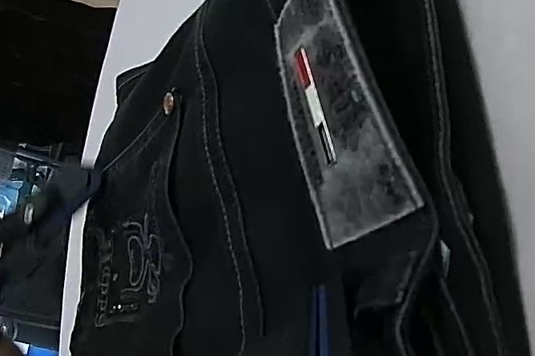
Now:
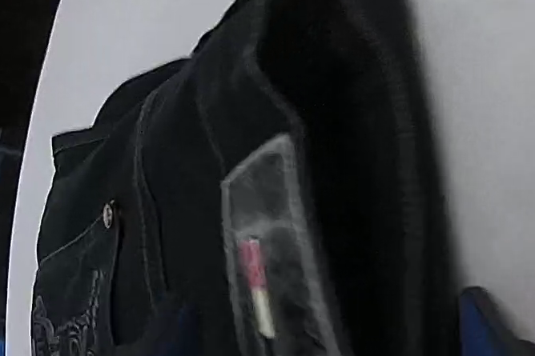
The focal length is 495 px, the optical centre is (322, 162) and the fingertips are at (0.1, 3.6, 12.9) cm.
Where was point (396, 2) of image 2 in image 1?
out of view
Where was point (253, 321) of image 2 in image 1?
[307, 121]
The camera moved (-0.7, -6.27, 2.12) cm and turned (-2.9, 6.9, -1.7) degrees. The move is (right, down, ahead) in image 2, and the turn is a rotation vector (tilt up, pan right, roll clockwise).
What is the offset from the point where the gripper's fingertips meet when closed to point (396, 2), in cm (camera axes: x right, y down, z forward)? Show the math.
In image 1: out of view, so can't triangulate
Estimated depth ≈ 16.4 cm
Right of the camera ≈ 2.5 cm
Down from the camera ≈ -5.6 cm
From the fingertips = (right, down, depth) − fingertips = (2.5, -5.6, 16.4) − (0.1, 3.6, 12.9) = (2.4, -9.2, 3.5) cm
Would the fingertips close on that exact spot? no
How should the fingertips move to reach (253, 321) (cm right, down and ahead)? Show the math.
In image 1: (307, 121)
Lens distortion: small
With the camera's turn undone = (307, 121) rotated by (2.9, -6.9, 1.7) degrees = (248, 94)
Disparity in y = 94 − 321 = -227 px
Pixels from centre = 94 − 162 = -68 px
Depth = (focal length × move down − pixels from centre × move ahead) / disparity = (495 × (-6.27) − (-68) × 2.12) / (-227) = (-3103.65 − (-144.16)) / (-227) = -2959.49 / (-227) = 13.0 cm
Right of the camera ≈ -1.9 cm
Down from the camera ≈ 4.4 cm
From the fingertips = (right, down, depth) − fingertips = (-1.9, 4.4, 13.0) − (0.1, 3.6, 12.9) = (-2.0, 0.8, 0.1) cm
Would the fingertips close on that exact spot? maybe
